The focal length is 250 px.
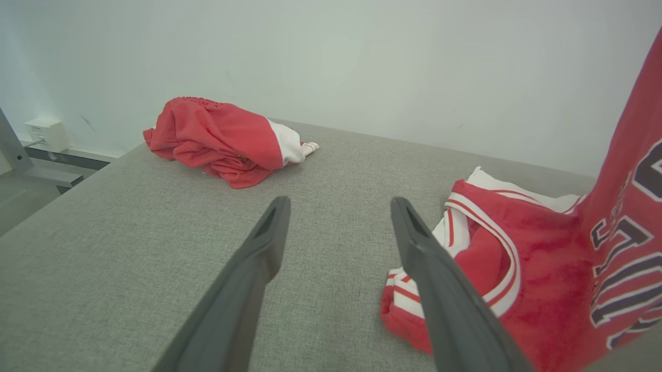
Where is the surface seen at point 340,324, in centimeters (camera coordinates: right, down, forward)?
(0.7, 9.1, 17.5)

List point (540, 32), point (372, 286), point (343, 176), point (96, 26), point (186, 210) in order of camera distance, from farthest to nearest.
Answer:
point (96, 26), point (540, 32), point (343, 176), point (186, 210), point (372, 286)

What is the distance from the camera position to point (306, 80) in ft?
1.924

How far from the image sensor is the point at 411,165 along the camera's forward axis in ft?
1.171

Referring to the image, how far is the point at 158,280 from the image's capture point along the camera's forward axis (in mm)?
184

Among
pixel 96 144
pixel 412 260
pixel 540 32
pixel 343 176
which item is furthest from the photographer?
pixel 96 144

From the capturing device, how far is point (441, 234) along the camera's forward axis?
243 millimetres

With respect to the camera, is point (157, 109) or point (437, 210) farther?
point (157, 109)

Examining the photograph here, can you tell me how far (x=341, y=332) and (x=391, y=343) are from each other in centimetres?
3.5

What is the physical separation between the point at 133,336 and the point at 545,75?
2.602 feet

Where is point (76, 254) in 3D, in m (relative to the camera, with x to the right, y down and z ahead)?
(-0.210, 0.049, 0.194)

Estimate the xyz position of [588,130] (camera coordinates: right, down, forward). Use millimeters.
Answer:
(629, -159, 578)

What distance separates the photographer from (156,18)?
21.36 inches

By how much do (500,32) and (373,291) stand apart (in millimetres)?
603

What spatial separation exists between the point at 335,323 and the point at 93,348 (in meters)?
0.155

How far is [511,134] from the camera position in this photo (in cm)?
60.5

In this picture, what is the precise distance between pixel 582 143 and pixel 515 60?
0.291m

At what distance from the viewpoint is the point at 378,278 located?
0.668 feet

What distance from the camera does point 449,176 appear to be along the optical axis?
34.5 cm

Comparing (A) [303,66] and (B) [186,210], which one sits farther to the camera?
(A) [303,66]

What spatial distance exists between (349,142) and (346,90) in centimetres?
24.6

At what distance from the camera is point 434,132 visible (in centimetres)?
62.2

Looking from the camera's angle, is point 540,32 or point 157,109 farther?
point 157,109
